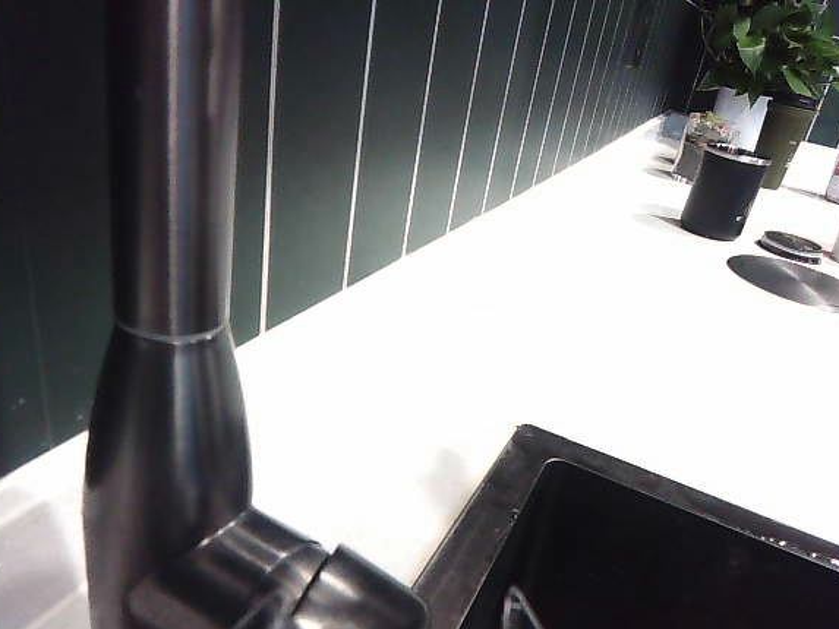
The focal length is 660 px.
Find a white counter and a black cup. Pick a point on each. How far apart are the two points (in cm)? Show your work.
White counter: pixel (565, 337), depth ≈ 53.2 cm
Black cup: pixel (725, 192), depth ≈ 84.9 cm
Offset across the image ≈ 31.7 cm
Depth offset = 84.9 - 53.2 = 31.7 cm
Distance = √(offset across the image² + depth offset²) = √(31.7² + 31.7²) = 44.8 cm
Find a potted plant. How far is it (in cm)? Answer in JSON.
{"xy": [770, 60], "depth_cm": 128.6}
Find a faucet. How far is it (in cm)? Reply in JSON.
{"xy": [172, 293], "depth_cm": 13.9}
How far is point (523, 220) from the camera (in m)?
0.639
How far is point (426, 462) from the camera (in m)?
0.359
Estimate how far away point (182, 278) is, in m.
0.138
